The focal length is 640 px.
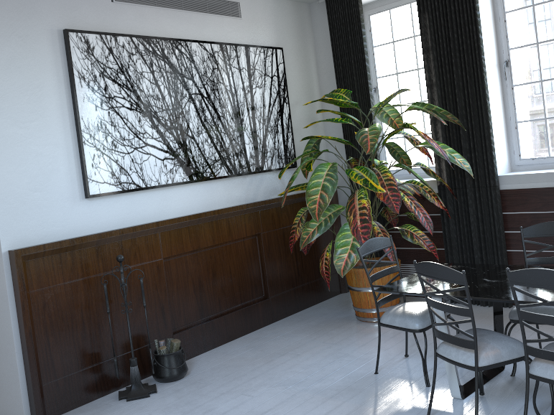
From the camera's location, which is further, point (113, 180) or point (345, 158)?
point (345, 158)

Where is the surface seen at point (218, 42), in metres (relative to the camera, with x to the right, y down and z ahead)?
(-0.55, -1.56, 5.92)

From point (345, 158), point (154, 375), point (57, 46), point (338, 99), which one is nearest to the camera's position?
point (57, 46)

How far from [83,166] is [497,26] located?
4.00m

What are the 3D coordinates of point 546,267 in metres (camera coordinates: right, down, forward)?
(1.76, 0.39, 4.20)

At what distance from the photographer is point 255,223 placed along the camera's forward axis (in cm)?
622

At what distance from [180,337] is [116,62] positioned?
234 cm

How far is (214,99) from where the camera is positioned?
19.2ft

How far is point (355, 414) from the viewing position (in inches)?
156

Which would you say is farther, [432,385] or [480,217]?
[480,217]

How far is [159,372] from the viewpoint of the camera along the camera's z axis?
4957 mm

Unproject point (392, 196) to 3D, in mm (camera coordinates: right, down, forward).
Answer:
(962, -94, 5304)

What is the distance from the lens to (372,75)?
706cm

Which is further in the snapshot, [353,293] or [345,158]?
[345,158]

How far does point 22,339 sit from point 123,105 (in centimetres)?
193

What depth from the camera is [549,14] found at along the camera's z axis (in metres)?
5.65

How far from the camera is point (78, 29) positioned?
15.8 ft

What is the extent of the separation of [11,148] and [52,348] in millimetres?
1435

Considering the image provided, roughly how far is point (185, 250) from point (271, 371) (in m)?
1.30

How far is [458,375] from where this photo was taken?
441cm

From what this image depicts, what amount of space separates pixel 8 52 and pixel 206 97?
1.86 m

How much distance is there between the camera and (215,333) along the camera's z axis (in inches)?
226

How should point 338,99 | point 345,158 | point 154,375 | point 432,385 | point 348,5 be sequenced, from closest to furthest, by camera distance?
point 432,385
point 154,375
point 338,99
point 348,5
point 345,158
